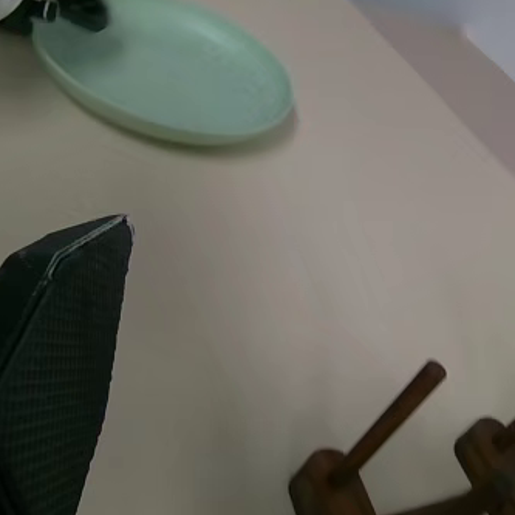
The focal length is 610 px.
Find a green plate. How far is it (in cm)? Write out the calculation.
Position in the image: (175, 73)
Opposite edges: (38, 25), (289, 109)
Size in the image = sqrt((289 - 38)^2 + (109 - 25)^2) = 265 px
True size: about 19.0 cm
Distance from the camera = focal length * true size / size in the image = 610 * 19.0 / 265 = 43.7 cm
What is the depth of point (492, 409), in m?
0.328
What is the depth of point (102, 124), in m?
0.385
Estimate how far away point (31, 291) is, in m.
0.069
